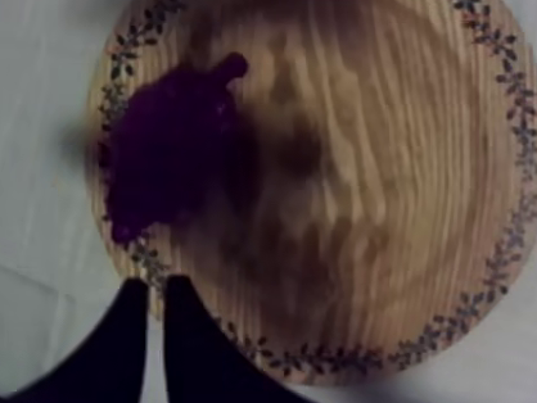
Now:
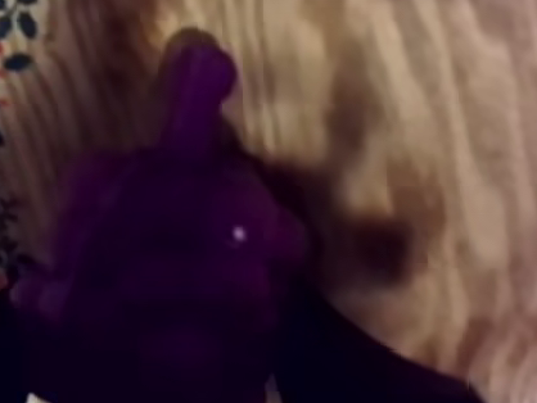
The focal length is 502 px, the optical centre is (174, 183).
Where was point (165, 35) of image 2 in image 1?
[212, 45]
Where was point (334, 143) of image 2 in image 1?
[272, 102]
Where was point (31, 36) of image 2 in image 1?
[159, 33]
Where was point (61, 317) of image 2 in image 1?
[149, 119]
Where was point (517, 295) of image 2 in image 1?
[364, 207]
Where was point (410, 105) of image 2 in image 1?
[307, 92]
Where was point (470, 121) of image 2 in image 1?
[335, 104]
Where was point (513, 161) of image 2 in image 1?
[358, 127]
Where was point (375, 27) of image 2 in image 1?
[296, 57]
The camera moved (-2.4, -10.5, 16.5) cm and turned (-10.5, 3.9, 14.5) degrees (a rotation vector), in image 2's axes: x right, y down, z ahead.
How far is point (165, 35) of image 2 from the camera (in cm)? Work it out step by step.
Same point in image 1: (212, 45)
Lens distortion: small
Without the rotation = (212, 45) rotated by (10.5, -3.9, -14.5) degrees = (129, -61)
Parallax in y = -61 - 35 = -96 px
Pixels from centre = -61 - 183 = -244 px
Depth = (focal length * move down - pixels from centre * move ahead) / parallax = (502 * (-10.5) - (-244) * 16.5) / (-96) = (-5271 - (-4026)) / (-96) = -1245 / (-96) = 13.0 cm
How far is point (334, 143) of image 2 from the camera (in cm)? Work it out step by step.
Same point in image 1: (272, 102)
Lens distortion: too large to triangulate
Depth by eye ≈ 12.8 cm
